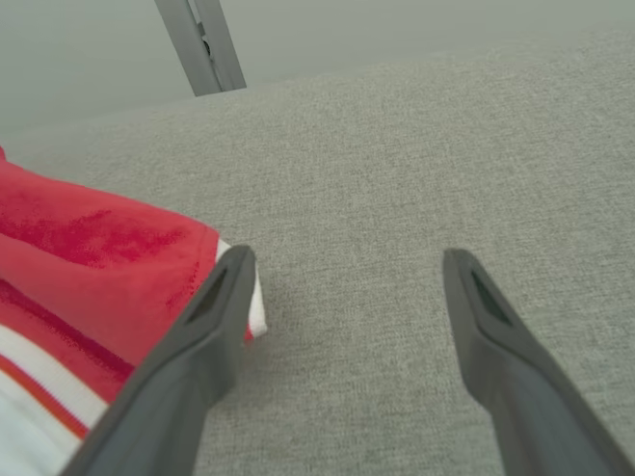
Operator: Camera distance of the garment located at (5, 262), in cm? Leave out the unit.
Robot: 15.4
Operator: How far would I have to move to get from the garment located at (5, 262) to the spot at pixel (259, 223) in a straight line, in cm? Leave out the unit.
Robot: 10.1
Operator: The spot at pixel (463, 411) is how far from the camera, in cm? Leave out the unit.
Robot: 14.2
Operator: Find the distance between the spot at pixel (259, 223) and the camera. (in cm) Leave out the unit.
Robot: 22.1
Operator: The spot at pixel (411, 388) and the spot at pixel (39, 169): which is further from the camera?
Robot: spot at pixel (39, 169)
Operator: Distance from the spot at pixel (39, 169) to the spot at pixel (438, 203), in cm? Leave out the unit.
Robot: 26.1
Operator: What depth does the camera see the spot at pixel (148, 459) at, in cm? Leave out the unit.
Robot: 6.4
